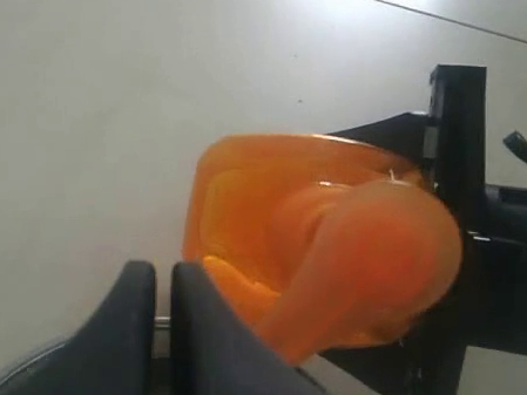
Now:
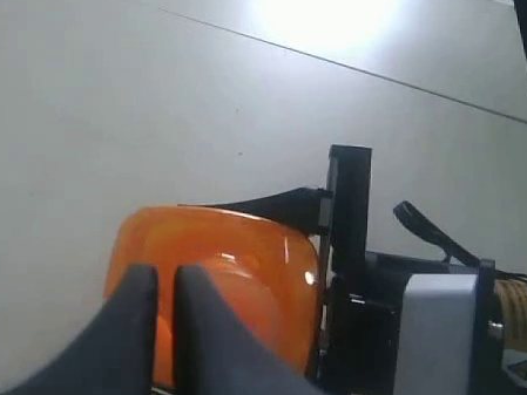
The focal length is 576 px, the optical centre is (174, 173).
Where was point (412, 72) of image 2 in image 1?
[484, 14]
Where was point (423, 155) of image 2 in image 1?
[500, 102]
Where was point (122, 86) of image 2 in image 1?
[172, 33]
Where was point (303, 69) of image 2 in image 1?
[365, 13]
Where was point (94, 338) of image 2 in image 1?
on the gripper
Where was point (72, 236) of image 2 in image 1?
[126, 186]
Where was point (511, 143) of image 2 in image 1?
out of view
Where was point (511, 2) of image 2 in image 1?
out of view
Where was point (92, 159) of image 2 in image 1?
[143, 109]
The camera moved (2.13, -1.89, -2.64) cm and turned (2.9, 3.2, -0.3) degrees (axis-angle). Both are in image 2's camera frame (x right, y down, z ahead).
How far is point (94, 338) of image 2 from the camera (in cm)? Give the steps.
Same point in image 1: it moves with the camera, so can't triangulate
Estimated depth ≈ 8.4 cm
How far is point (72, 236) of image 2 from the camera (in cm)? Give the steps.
Same point in image 1: (126, 186)
Lens distortion: small
Without the rotation = (126, 186) rotated by (-2.9, -3.2, 0.3) degrees = (93, 215)
Parallax in x = 93 − 72 = 21 px
Pixels from centre = 93 − 174 = -81 px
Depth = (focal length × move right − pixels from centre × move ahead) ÷ parallax = (576 × 2.13 − (-81) × (-2.64)) ÷ 21 = (1226.88 − 213.84) ÷ 21 = 1013.04 ÷ 21 = 48.2 cm
